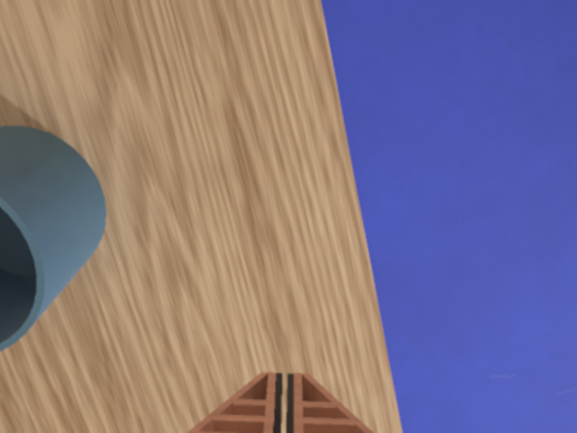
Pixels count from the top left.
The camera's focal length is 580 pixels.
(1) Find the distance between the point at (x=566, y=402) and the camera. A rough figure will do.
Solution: 32 cm
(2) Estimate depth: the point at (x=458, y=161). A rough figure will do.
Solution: 28 cm
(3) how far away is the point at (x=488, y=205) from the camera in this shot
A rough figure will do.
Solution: 29 cm
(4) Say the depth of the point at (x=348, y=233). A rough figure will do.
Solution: 29 cm
